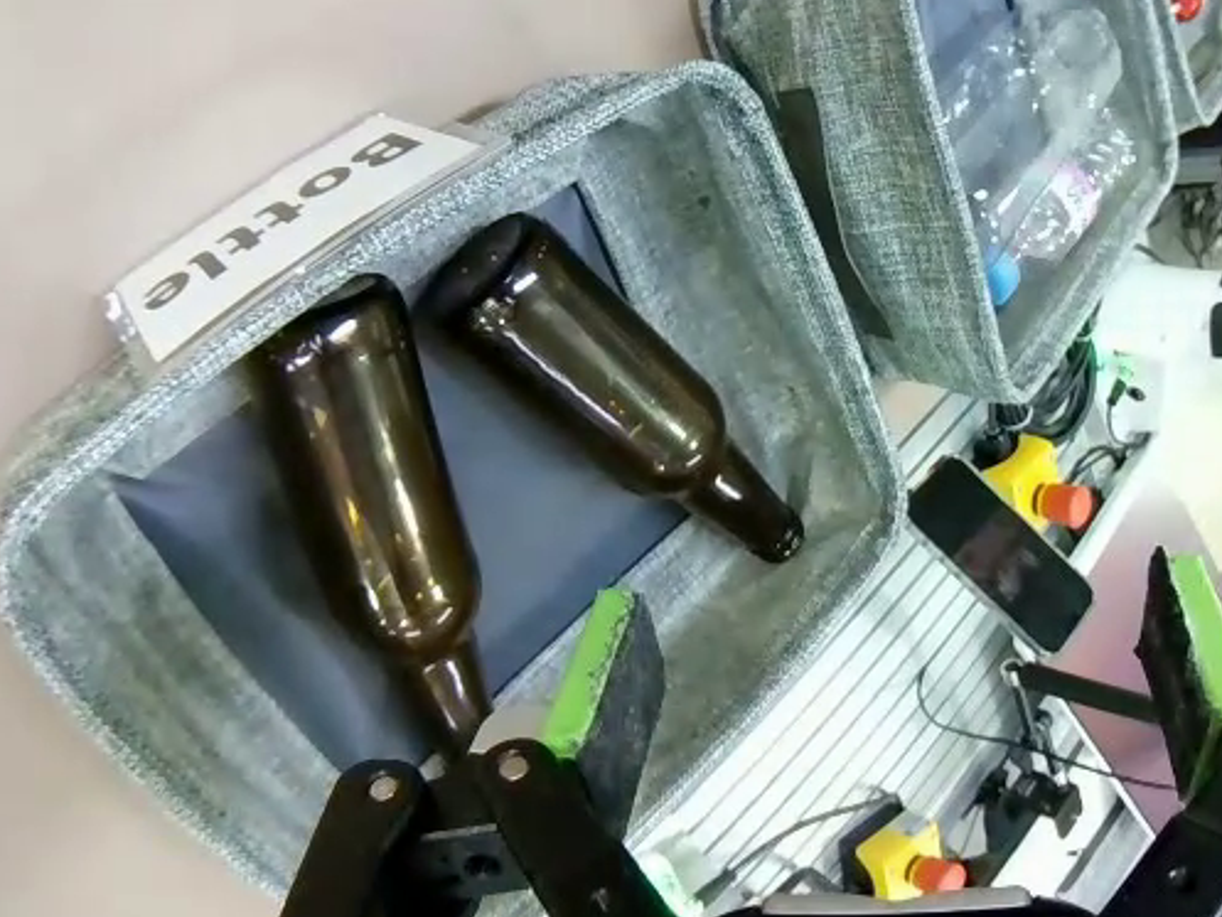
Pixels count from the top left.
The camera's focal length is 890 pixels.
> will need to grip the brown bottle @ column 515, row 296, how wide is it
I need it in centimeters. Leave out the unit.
4.7
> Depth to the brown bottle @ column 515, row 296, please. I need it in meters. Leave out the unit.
0.288
